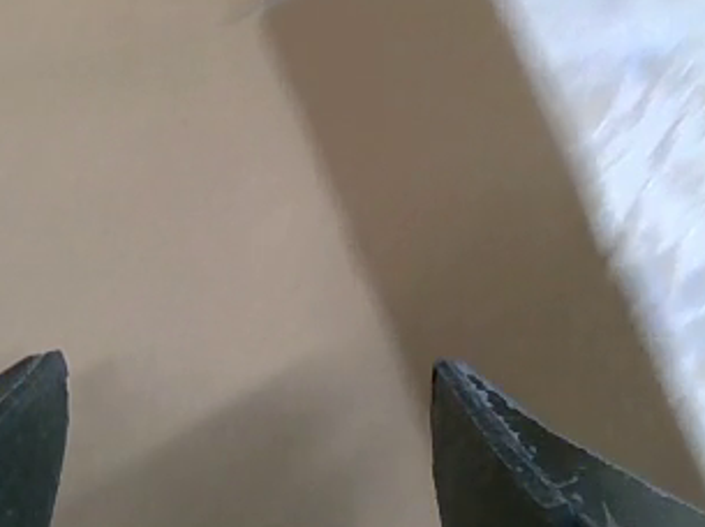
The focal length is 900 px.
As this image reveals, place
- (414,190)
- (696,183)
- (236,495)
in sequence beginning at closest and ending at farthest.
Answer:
(236,495), (414,190), (696,183)

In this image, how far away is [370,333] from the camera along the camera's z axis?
20.6 centimetres

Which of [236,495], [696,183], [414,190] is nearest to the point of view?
[236,495]

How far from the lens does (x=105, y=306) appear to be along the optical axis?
18.5 cm

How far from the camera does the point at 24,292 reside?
0.179 meters

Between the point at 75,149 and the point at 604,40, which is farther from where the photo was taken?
the point at 604,40

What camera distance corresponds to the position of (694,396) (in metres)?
0.233

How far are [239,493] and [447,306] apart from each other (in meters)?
0.061

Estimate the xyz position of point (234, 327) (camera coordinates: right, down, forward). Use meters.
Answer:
(-0.026, 0.014, 0.194)

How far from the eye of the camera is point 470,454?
0.122 meters

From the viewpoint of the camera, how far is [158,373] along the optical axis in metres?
0.185

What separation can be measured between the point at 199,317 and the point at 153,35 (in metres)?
0.068

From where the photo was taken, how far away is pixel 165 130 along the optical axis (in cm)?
20.1

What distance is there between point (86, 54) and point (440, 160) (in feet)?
0.274

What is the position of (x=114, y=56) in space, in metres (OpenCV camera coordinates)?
(-0.055, -0.047, 0.202)

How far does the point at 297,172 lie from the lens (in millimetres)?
210

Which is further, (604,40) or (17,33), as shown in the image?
(604,40)

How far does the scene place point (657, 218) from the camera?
246mm

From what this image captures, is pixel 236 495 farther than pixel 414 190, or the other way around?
pixel 414 190

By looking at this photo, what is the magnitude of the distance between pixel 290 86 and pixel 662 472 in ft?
0.390

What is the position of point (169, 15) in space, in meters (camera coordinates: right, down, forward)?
(-0.043, -0.059, 0.210)

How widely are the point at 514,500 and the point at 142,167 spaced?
0.412 ft

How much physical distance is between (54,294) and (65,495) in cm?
4.0
